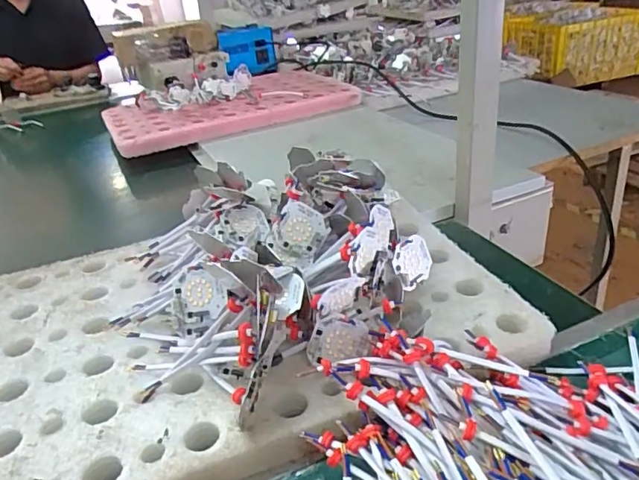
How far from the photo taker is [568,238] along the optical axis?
2002mm

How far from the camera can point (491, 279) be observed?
52.2 centimetres

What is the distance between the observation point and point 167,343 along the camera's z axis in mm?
483

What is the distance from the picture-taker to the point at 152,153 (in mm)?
1062

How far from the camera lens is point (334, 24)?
2.028m

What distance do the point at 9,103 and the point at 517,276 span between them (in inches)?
69.99

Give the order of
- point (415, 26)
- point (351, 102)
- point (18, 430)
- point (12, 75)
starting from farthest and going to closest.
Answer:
1. point (415, 26)
2. point (12, 75)
3. point (351, 102)
4. point (18, 430)

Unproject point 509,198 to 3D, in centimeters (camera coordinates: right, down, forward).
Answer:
(27.6, -6.0, 76.0)

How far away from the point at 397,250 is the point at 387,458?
20.8cm

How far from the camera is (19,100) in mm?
1730

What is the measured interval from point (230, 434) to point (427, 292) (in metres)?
0.232

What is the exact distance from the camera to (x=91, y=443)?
0.393 m

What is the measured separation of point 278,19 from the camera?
75.70 inches

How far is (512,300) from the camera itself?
1.625 feet

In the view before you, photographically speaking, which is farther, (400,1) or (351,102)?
(400,1)

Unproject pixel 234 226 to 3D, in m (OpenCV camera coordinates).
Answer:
(-0.084, -0.014, 0.520)

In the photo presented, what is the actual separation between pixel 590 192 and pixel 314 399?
2408mm

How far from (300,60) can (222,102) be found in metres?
0.464

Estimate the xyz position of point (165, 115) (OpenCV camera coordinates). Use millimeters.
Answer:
(-344, -279, 1173)

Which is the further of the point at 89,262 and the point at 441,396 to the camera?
the point at 89,262

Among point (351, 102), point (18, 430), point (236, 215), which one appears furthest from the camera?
point (351, 102)

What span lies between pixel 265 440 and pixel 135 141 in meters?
0.829

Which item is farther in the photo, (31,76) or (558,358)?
(31,76)
